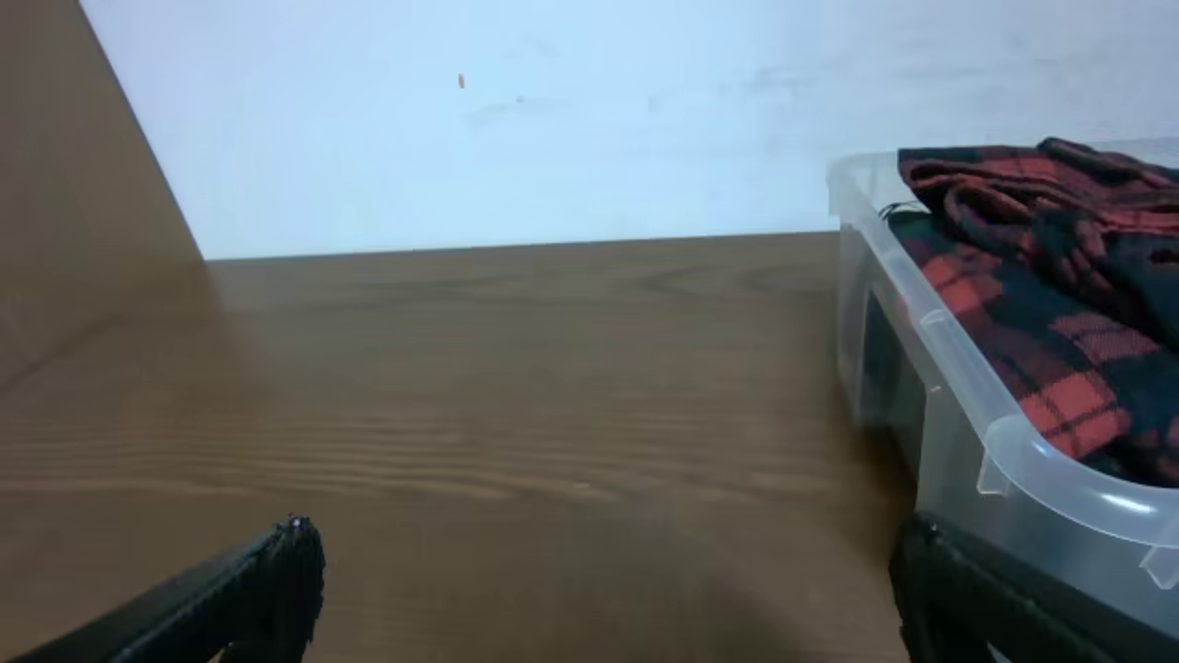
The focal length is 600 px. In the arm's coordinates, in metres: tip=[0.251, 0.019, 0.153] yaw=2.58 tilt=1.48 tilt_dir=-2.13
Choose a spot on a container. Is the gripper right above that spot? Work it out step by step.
Container: pixel (1087, 523)
Going straight down, the gripper lands: below the image
Error right in the image ≈ 0.110 m
Error up in the image ≈ 0.029 m
Image right, in the arm's axes = (cos(yaw), sin(yaw)) = (cos(2.58), sin(2.58)) = (-0.846, 0.533)
Image up, in the arm's axes = (-sin(yaw), cos(yaw)) = (-0.533, -0.846)
Move = error right × image right + error up × image up = 0.110 × (-0.846, 0.533) + 0.029 × (-0.533, -0.846) = (-0.109, 0.034) m
Goal = tip + move = (0.251, 0.019) + (-0.109, 0.034) = (0.142, 0.053) m
Length of the move = √((-0.109)² + 0.034²) = 0.114 m
Lined up (within 0.02 m)? 0.114 ≥ 0.02, so no
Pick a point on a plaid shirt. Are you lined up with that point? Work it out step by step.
Plaid shirt: pixel (1041, 247)
Going straight down, the gripper lands: below the image
Error right in the image ≈ 0.182 m
Error up in the image ≈ 0.162 m
Image right, in the arm's axes = (cos(yaw), sin(yaw)) = (cos(2.58), sin(2.58)) = (-0.846, 0.533)
Image up, in the arm's axes = (-sin(yaw), cos(yaw)) = (-0.533, -0.846)
Move = error right × image right + error up × image up = 0.182 × (-0.846, 0.533) + 0.162 × (-0.533, -0.846) = (-0.240, -0.040) m
Goal = tip + move = (0.251, 0.019) + (-0.240, -0.040) = (0.011, -0.021) m
Length of the move = √((-0.240)² + (-0.040)²) = 0.243 m
Lined up (within 0.02 m)? 0.243 ≥ 0.02, so no
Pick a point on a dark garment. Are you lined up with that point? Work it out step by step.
Dark garment: pixel (1065, 209)
Going straight down, the gripper lands: below the image
Error right in the image ≈ 0.205 m
Error up in the image ≈ 0.185 m
Image right, in the arm's axes = (cos(yaw), sin(yaw)) = (cos(2.58), sin(2.58)) = (-0.846, 0.533)
Image up, in the arm's axes = (-sin(yaw), cos(yaw)) = (-0.533, -0.846)
Move = error right × image right + error up × image up = 0.205 × (-0.846, 0.533) + 0.185 × (-0.533, -0.846) = (-0.272, -0.047) m
Goal = tip + move = (0.251, 0.019) + (-0.272, -0.047) = (-0.021, -0.028) m
Length of the move = √((-0.272)² + (-0.047)²) = 0.276 m
Lined up (within 0.02 m)? 0.276 ≥ 0.02, so no
